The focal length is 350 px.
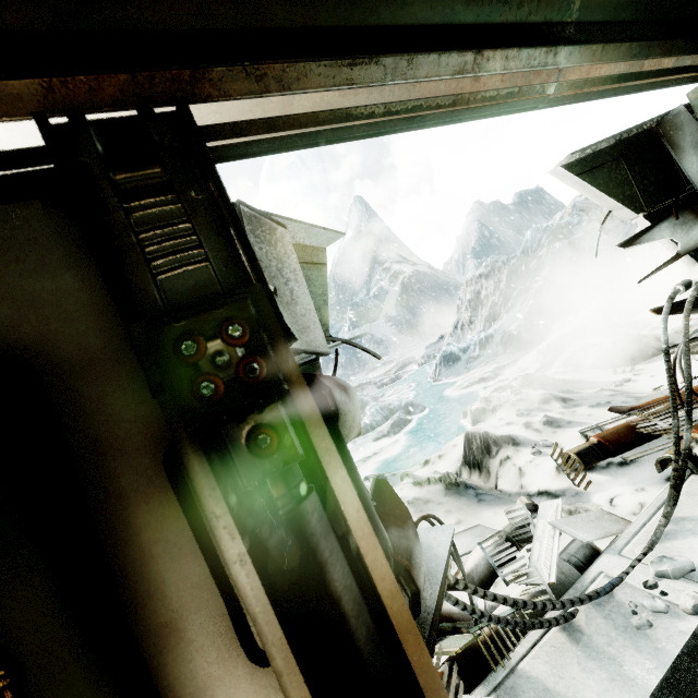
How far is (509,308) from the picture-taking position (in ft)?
59.1

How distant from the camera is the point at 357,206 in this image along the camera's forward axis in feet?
252

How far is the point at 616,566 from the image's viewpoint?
2291 millimetres

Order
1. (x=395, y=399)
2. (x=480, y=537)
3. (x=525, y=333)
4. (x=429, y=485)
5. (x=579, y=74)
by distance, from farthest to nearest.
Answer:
(x=525, y=333) > (x=395, y=399) > (x=429, y=485) > (x=480, y=537) > (x=579, y=74)

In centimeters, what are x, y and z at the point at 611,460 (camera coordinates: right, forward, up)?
(278, 370, -119)

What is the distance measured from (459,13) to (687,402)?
3012 mm

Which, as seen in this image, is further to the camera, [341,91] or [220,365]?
[341,91]

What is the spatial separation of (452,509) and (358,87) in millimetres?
4601

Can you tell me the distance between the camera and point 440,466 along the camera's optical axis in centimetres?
684

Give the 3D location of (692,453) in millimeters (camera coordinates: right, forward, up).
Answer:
(2730, 2777, -829)

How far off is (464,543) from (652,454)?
7.09 ft

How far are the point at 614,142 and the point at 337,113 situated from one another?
2937 millimetres

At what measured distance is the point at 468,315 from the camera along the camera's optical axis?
25438mm

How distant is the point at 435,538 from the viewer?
189 centimetres

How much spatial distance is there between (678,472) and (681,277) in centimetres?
1256

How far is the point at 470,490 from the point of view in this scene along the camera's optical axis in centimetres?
470

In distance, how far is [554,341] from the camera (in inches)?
485

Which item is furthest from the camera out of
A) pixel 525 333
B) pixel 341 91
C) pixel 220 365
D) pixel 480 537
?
pixel 525 333

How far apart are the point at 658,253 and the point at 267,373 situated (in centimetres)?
1668

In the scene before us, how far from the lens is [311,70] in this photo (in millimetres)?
1036

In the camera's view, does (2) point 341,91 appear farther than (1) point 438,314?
No

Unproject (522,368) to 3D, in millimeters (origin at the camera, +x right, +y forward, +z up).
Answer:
(6417, 12875, -704)

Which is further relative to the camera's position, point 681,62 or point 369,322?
point 369,322
